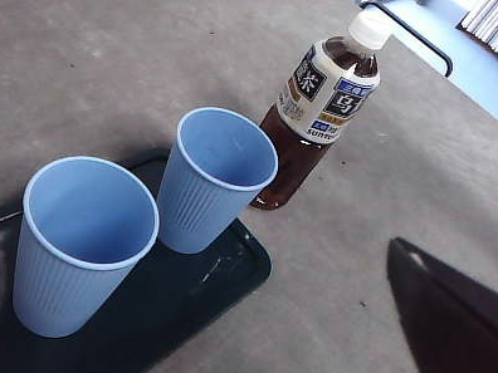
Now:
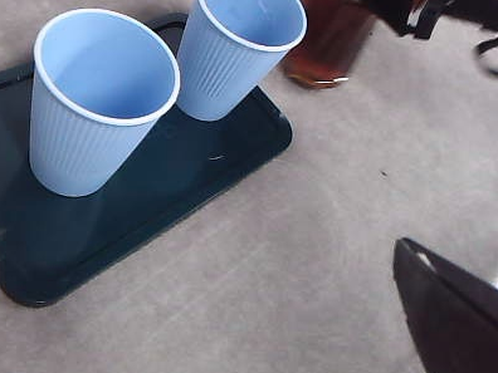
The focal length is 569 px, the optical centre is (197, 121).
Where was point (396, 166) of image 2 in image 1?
[374, 296]
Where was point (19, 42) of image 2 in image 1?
[9, 180]
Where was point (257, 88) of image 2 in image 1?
[236, 220]
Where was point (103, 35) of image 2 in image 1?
[89, 180]
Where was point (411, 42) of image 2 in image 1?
[379, 165]
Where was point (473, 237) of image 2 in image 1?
hidden
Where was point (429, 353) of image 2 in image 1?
on the gripper
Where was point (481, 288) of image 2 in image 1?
on the gripper
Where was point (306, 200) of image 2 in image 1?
[286, 334]
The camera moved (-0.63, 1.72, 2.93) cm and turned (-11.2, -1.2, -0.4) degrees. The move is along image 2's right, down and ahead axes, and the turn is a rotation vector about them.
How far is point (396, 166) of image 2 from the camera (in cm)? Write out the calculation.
Same point in image 1: (374, 296)
Lens distortion: small
With the camera's turn undone = (374, 296) rotated by (11.2, 1.2, 0.4) degrees = (379, 182)
Disparity in x = 379 - 396 = -17 px
Pixels from centre = 379 - 197 = 182 px
Depth = (focal length × move right - pixels from centre × move ahead) / disparity = (569 × (-0.63) - 182 × 2.93) / (-17) = (-358.47 - 533.26) / (-17) = -891.73 / (-17) = 52.5 cm
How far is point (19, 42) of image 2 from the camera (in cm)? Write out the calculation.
Same point in image 1: (9, 180)
Lens distortion: small
With the camera's turn undone = (9, 180) rotated by (11.2, 1.2, 0.4) degrees = (22, 67)
Disparity in y = 67 - 42 = 25 px
Pixels from centre = 67 - 121 = -54 px
Depth = (focal length × move down - pixels from centre × move ahead) / disparity = (569 × 1.72 - (-54) × 2.93) / 25 = (978.68 - (-158.22)) / 25 = 1136.9 / 25 = 45.5 cm
